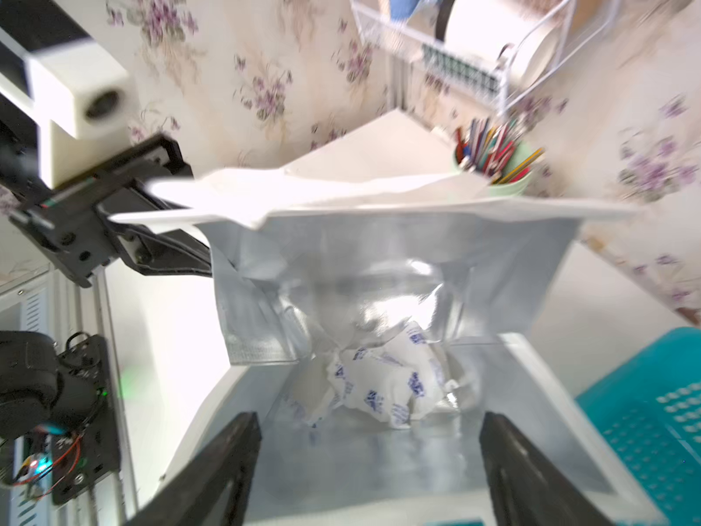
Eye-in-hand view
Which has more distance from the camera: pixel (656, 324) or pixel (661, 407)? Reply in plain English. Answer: Farther: pixel (656, 324)
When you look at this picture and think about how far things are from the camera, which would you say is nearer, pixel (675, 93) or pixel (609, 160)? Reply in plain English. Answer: Should be pixel (675, 93).
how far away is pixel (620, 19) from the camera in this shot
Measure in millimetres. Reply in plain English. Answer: It's 347 millimetres away.
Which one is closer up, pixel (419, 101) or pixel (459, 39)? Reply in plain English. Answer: Pixel (459, 39) is closer.
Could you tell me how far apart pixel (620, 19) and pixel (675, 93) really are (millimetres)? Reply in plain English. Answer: Approximately 109 millimetres.
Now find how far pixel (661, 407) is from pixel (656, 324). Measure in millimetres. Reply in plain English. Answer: Close to 122 millimetres.
